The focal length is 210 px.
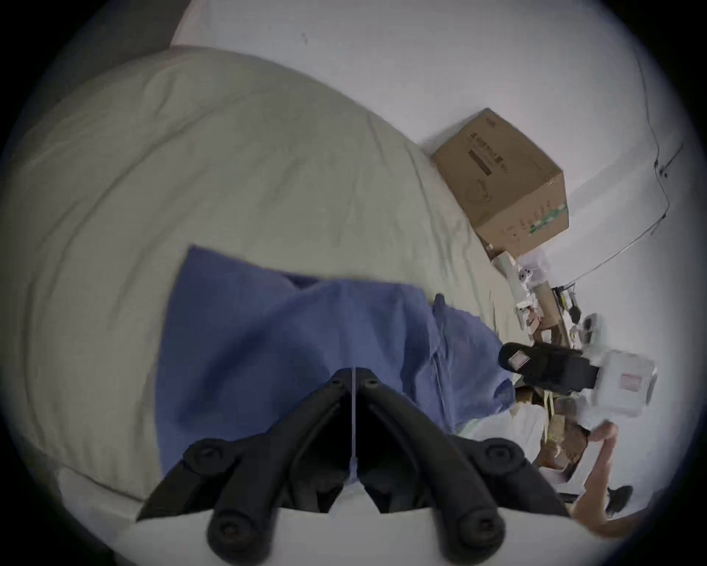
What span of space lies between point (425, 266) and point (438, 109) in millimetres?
1036

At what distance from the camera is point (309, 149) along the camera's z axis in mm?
276

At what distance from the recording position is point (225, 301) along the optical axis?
123 millimetres

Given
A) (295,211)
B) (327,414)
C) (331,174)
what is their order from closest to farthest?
(327,414) < (295,211) < (331,174)

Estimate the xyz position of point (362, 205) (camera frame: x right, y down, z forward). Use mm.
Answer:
(13, -111, 284)

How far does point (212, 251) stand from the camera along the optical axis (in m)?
0.130

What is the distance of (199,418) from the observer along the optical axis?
85 mm

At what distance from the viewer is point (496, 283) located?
63.1 centimetres

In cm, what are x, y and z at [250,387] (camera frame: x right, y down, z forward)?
(-6.5, 6.6, 11.2)

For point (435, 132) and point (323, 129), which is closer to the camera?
point (323, 129)

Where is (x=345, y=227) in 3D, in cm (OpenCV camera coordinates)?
(-0.9, -6.6, 23.9)

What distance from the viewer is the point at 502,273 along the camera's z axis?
79.5cm

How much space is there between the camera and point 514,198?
634 millimetres

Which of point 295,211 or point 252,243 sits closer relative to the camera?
point 252,243

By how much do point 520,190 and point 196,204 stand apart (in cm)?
98.1

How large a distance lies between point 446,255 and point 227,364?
40.4 cm

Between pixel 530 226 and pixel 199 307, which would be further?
pixel 530 226

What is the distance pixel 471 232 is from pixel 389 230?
1.834 feet

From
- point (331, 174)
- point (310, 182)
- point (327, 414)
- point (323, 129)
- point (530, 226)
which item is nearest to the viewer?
point (327, 414)

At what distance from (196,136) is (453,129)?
1246 mm

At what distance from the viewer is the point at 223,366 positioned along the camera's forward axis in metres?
0.108

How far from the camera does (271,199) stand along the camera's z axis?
0.190 metres

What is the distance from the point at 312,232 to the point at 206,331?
13.5cm
